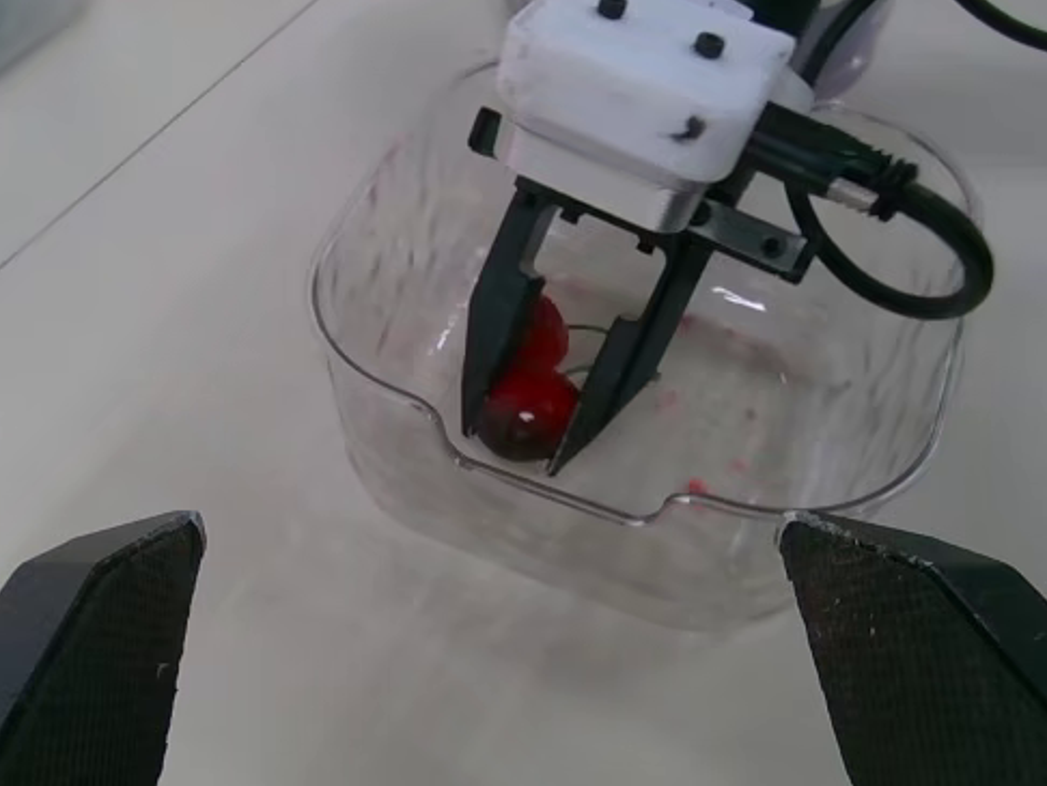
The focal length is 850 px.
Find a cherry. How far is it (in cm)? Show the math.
Pixel: (526, 401)
Edges: (504, 458), (548, 371)
Size in pixels = sqrt((548 - 504)^2 + (458 - 371)^2) = 97 px
Real size ≈ 2.9 cm
Distance = focal length * real size / size in pixels = 850 * 2.9 / 97 = 25.4 cm
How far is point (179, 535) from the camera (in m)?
0.090
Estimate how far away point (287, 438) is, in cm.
27.3
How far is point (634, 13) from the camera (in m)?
0.142
